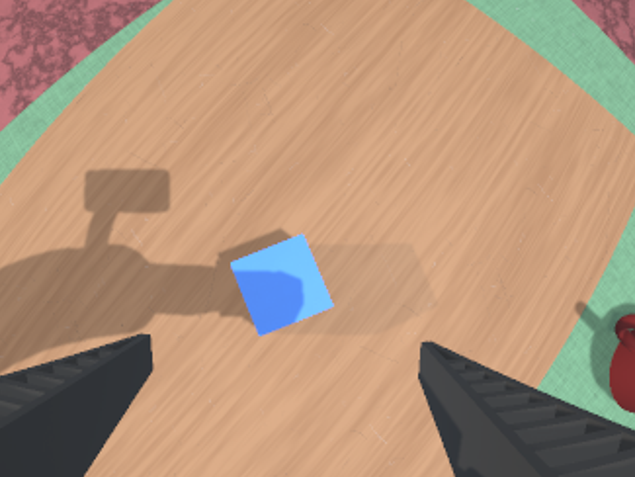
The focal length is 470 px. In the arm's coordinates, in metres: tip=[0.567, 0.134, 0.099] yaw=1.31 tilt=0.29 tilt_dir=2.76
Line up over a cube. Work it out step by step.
Cube: pixel (282, 284)
Spot straight below the gripper: (291, 335)
Offset right in the picture ~ -0.005 m
Offset up in the picture ~ 0.030 m
Picture right, in the arm's axes = (cos(yaw), sin(yaw)) = (cos(1.31), sin(1.31)) = (0.258, 0.966)
Picture up, in the arm's axes = (-sin(yaw), cos(yaw)) = (-0.966, 0.258)
Move = offset right * picture right + offset up * picture up = -0.005 * (0.258, 0.966) + 0.030 * (-0.966, 0.258) = (-0.030, 0.003) m
Goal = tip + move = (0.567, 0.134) + (-0.030, 0.003) = (0.537, 0.137) m
Length of the move = sqrt((-0.030)**2 + 0.003**2) = 0.030 m
Lined up to begin with (within 0.02 m)? 0.030 >= 0.02, so no
